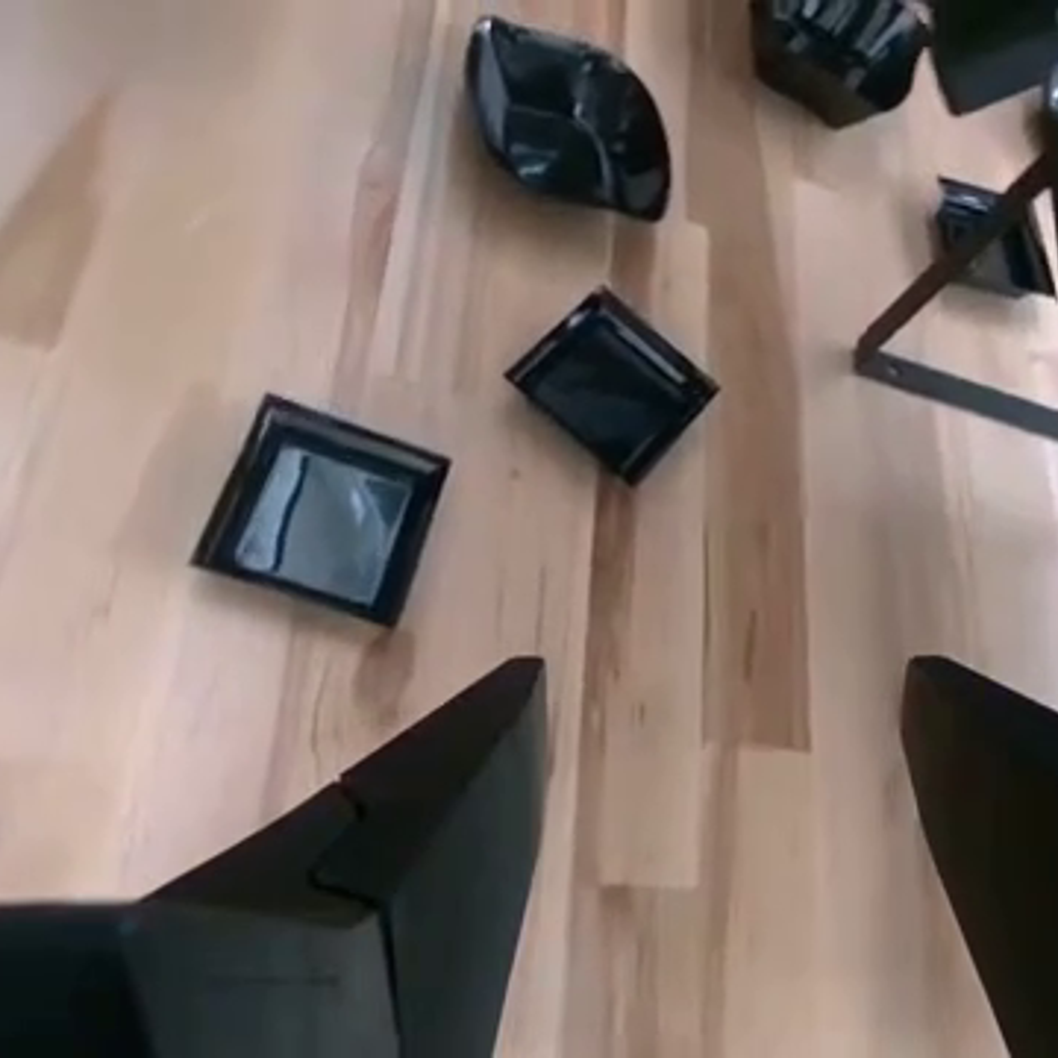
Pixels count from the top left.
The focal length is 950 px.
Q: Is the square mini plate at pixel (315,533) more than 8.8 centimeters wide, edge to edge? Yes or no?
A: No
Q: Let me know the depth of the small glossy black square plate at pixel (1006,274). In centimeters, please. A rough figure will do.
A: Its depth is about 48 centimeters.
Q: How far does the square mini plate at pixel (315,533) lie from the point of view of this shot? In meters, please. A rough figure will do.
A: About 0.30 meters.
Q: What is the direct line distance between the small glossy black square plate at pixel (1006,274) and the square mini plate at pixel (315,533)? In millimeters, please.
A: The distance is about 358 millimeters.
